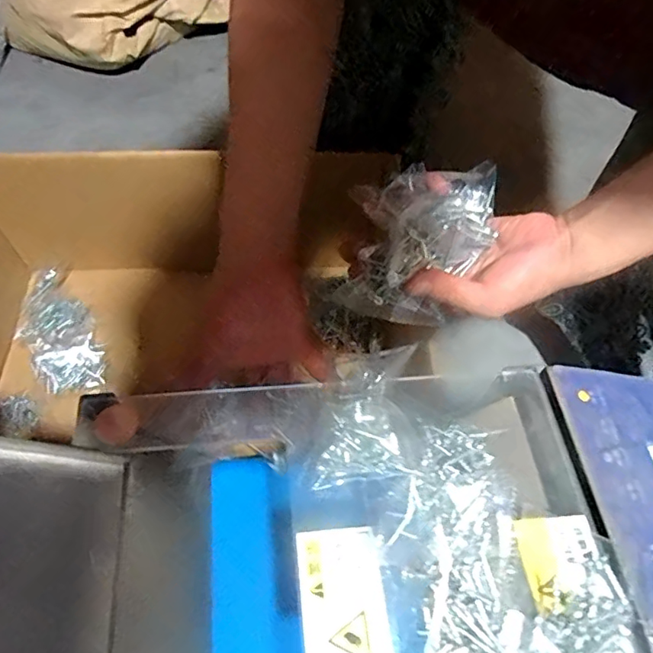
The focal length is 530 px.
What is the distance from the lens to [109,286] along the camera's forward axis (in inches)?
30.22

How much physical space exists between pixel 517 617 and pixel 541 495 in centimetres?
9.4

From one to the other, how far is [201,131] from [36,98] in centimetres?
35.4

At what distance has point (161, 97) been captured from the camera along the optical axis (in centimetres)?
109.1

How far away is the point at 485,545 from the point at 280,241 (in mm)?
258

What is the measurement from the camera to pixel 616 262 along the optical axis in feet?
1.218

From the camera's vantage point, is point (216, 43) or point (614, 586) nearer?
point (614, 586)

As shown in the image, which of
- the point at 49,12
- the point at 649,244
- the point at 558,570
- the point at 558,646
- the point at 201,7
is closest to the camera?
the point at 558,646

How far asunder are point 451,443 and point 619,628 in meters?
0.114

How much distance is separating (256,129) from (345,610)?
0.319m

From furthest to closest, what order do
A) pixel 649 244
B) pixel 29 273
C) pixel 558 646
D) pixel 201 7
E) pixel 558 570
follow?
pixel 201 7
pixel 29 273
pixel 649 244
pixel 558 570
pixel 558 646

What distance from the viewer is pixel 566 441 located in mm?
315

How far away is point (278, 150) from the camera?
0.396 meters

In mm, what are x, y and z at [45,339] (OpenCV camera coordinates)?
(-380, 18, 692)

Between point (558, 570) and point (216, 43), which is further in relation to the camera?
point (216, 43)

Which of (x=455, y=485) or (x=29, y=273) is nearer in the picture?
(x=455, y=485)

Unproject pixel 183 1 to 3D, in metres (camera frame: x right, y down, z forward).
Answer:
(-0.292, -0.656, 1.081)

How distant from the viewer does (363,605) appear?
25.5cm

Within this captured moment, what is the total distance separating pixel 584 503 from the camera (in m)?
0.292

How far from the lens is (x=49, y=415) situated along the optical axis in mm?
645

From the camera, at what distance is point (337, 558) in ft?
0.867

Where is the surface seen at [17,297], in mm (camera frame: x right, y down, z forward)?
(-434, -41, 719)

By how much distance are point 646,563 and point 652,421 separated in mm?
103
